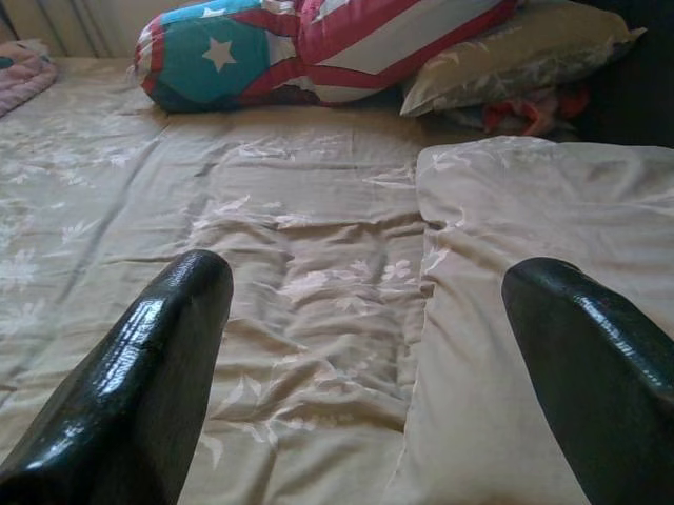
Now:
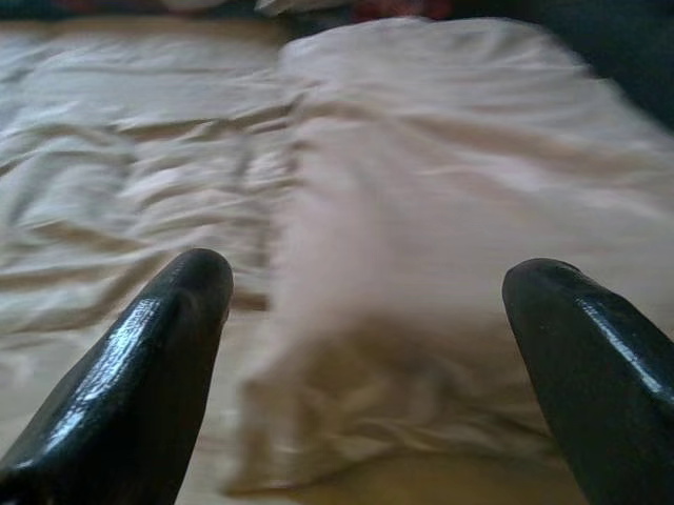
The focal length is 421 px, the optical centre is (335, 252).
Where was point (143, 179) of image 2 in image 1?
[297, 278]
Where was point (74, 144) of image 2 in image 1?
[246, 241]
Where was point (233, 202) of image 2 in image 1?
[371, 312]
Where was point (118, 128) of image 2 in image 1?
[279, 227]
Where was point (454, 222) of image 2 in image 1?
hidden
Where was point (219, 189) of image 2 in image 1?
[360, 297]
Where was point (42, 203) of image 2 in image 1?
hidden
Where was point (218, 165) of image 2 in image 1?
[359, 270]
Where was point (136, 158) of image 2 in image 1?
[291, 256]
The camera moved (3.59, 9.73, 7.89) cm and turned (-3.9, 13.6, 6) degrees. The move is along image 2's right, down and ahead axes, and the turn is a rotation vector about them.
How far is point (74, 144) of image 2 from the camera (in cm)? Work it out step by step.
In image 1: (246, 241)
Lens distortion: small
Corrected for the turn = (246, 241) rotated by (3.9, -13.6, -6) degrees = (131, 226)
Shift in y = 226 - 144 = 82 px
Pixels from centre = 226 - 252 = -26 px
Depth = (focal length * move down - pixels from centre * move ahead) / shift = (421 * 9.73 - (-26) * 7.89) / 82 = (4096.33 - (-205.14)) / 82 = 4301.47 / 82 = 52.5 cm
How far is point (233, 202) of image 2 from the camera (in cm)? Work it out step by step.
In image 1: (371, 312)
Lens distortion: small
Corrected for the turn = (371, 312) rotated by (3.9, -13.6, -6) degrees = (275, 284)
Shift in y = 284 - 202 = 82 px
Pixels from centre = 284 - 252 = 32 px
Depth = (focal length * move down - pixels from centre * move ahead) / shift = (421 * 9.73 - 32 * 7.89) / 82 = (4096.33 - 252.48) / 82 = 3843.85 / 82 = 46.9 cm
